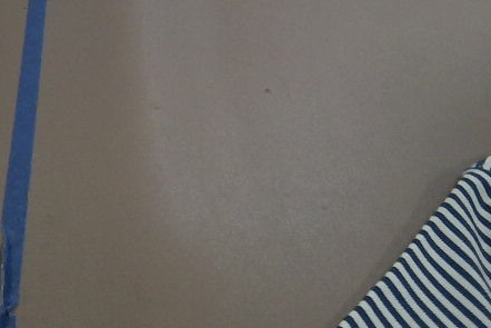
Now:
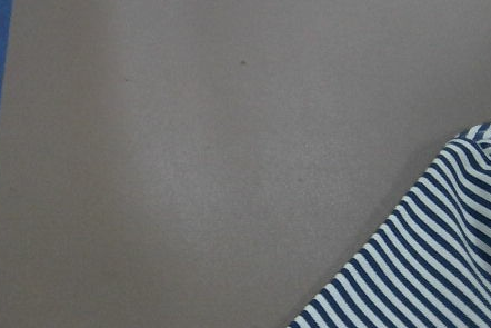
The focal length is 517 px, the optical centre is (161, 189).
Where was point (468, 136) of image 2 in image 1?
[484, 166]
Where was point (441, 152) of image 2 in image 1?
[459, 182]
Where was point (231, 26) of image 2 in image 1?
[255, 53]
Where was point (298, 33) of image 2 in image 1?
[319, 61]
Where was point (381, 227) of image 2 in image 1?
[402, 255]
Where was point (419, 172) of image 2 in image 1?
[438, 202]
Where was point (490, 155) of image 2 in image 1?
out of view
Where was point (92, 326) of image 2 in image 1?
out of view
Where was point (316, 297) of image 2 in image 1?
[340, 323]
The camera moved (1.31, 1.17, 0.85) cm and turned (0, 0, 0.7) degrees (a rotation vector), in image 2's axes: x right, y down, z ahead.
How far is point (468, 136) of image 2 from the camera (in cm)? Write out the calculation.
In image 1: (484, 166)
Lens distortion: small
With the camera's turn undone = (484, 166) rotated by (0, 0, -0.7) degrees = (484, 162)
Shift in y = 162 - 136 = 26 px
Pixels from centre = 162 - 189 = -27 px
Depth = (focal length * move down - pixels from centre * move ahead) / shift = (517 * 1.17 - (-27) * 0.85) / 26 = (604.89 - (-22.95)) / 26 = 627.84 / 26 = 24.1 cm
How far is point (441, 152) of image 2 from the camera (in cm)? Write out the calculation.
In image 1: (459, 182)
Lens distortion: small
With the camera's turn undone = (459, 182) rotated by (0, 0, -0.7) degrees = (459, 178)
Shift in y = 178 - 152 = 26 px
Pixels from centre = 178 - 189 = -11 px
Depth = (focal length * move down - pixels from centre * move ahead) / shift = (517 * 1.17 - (-11) * 0.85) / 26 = (604.89 - (-9.35)) / 26 = 614.24 / 26 = 23.6 cm
